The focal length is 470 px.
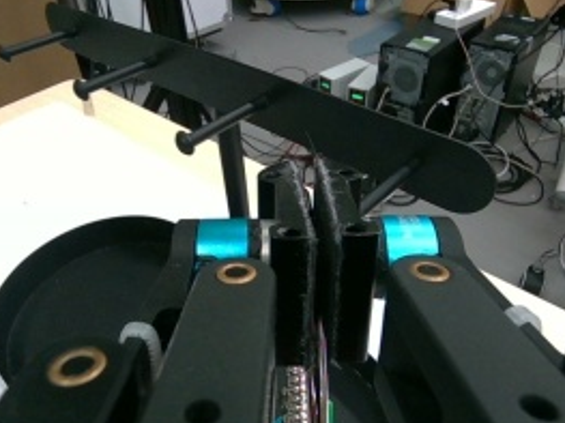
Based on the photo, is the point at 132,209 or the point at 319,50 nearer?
the point at 132,209

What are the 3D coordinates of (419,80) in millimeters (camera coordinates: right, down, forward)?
(402, -383, 1393)

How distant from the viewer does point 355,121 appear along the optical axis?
0.163 m

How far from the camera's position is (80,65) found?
1.887 meters

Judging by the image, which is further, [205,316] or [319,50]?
[319,50]

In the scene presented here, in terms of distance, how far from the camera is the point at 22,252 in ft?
1.260

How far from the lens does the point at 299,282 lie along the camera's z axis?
0.088m

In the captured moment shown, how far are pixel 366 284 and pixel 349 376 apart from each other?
0.694ft

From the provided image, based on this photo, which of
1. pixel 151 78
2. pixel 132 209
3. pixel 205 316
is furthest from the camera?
pixel 132 209

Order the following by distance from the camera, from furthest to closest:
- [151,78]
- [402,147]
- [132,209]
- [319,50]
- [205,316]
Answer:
[319,50]
[132,209]
[151,78]
[402,147]
[205,316]

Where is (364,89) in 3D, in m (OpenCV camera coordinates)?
(0.275, -0.413, 1.602)

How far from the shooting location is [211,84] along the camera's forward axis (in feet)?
0.656

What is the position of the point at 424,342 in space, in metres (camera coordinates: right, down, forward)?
(0.019, 0.018, 0.064)

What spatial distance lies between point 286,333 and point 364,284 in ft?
0.058

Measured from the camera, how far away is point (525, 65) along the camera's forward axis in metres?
1.470

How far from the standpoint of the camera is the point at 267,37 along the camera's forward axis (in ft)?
7.779

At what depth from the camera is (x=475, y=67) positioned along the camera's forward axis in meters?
1.462

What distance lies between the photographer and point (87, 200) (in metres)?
0.433

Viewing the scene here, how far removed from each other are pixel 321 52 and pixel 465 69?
0.835 metres

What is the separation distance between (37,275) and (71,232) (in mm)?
40

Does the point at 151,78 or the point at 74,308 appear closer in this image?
the point at 151,78

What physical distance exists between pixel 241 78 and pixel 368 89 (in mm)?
1487

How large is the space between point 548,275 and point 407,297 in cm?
126.8
